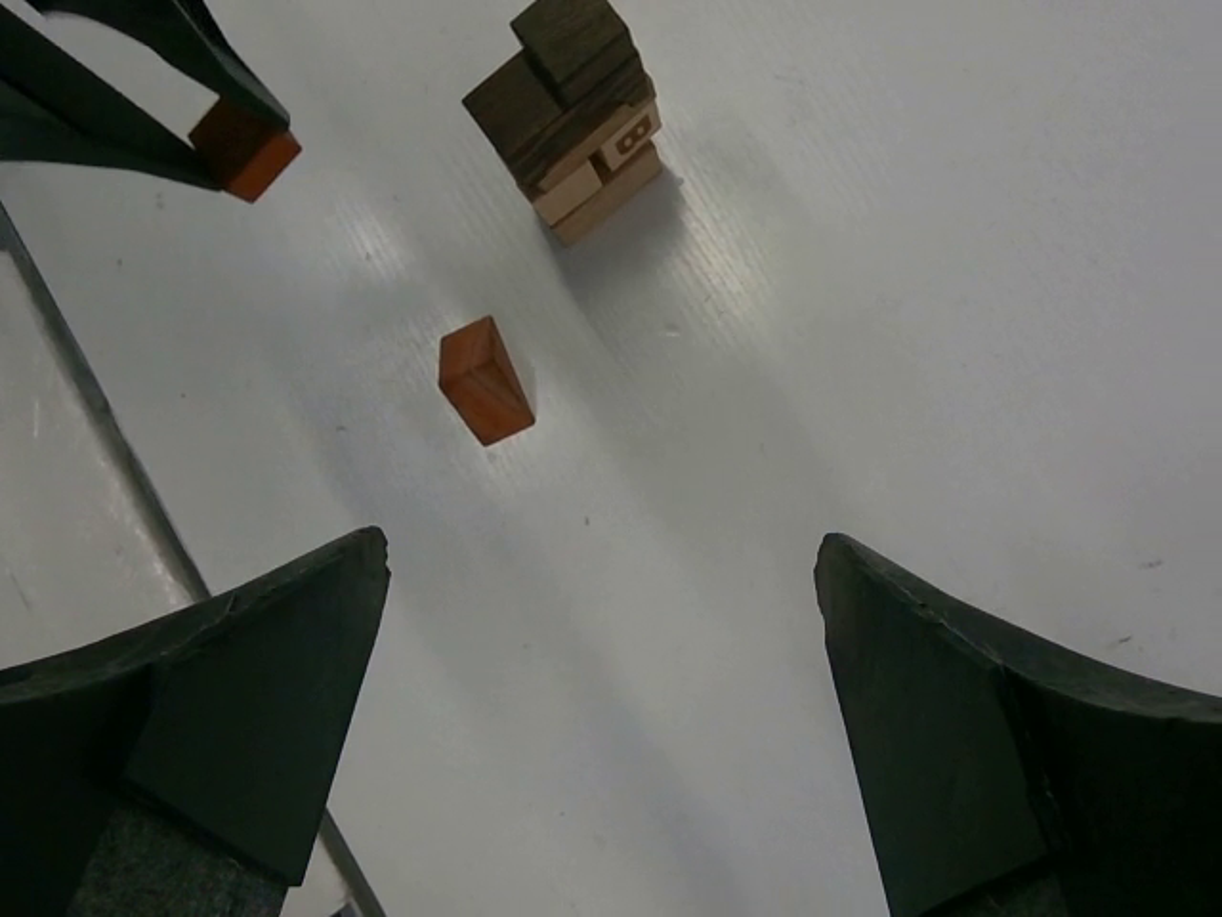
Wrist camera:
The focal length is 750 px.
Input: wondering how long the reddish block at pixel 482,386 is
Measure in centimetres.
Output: Approximately 5.7cm
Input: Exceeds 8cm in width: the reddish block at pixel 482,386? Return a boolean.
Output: False
